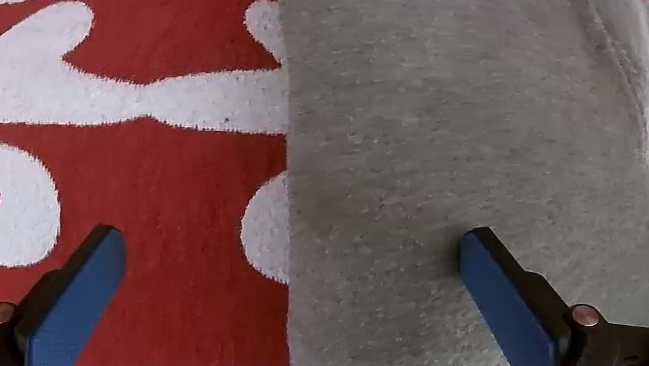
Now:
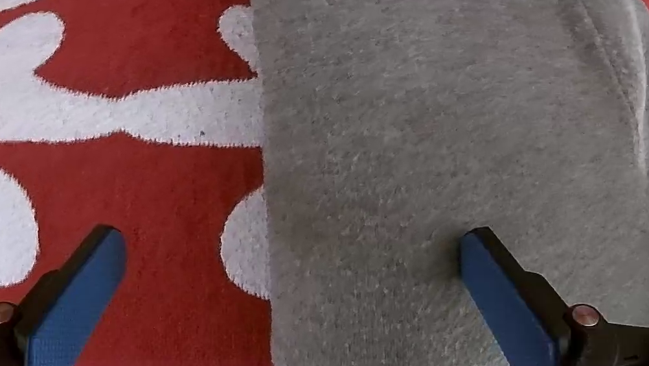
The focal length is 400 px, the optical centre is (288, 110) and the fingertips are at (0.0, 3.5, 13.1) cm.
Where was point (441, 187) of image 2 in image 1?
[457, 171]
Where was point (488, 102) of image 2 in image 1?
[502, 94]
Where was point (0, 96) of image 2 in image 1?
[27, 80]
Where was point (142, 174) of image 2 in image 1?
[167, 158]
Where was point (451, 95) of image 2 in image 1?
[466, 86]
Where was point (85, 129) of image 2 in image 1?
[112, 113]
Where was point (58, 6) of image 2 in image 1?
out of view
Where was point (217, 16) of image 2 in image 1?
[244, 9]
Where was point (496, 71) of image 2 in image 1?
[510, 66]
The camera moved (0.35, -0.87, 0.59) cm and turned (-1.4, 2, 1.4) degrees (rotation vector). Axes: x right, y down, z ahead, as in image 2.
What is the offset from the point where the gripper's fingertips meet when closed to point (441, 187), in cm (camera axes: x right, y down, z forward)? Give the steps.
Match in image 1: (457, 171)
Lens distortion: significant, but it mostly cancels in the depth
With the camera's turn undone = (457, 171) rotated by (1.4, -2, -1.4) degrees = (442, 156)
Disparity in y = 156 − 187 = -31 px
Pixels from centre = 156 − 110 = 46 px
Depth = (focal length × move down − pixels from centre × move ahead) / disparity = (400 × (-0.87) − 46 × 0.59) / (-31) = (-348 − 27.14) / (-31) = -375.14 / (-31) = 12.1 cm
Right of the camera ≈ 5.0 cm
Down from the camera ≈ 2.5 cm
Offset = (right, down, depth) − fingertips = (5.0, 2.5, 12.1) − (0.0, 3.5, 13.1) = (5.0, -1.0, -1.0) cm
Between the fingers? maybe
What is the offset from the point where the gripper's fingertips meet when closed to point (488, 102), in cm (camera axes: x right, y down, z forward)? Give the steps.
Match in image 1: (502, 94)
Lens distortion: too large to triangulate
Estimated depth ≈ 13.8 cm
Right of the camera ≈ 7.6 cm
Down from the camera ≈ -0.3 cm
Offset = (right, down, depth) − fingertips = (7.6, -0.3, 13.8) − (0.0, 3.5, 13.1) = (7.6, -3.8, 0.7) cm
Between the fingers? no
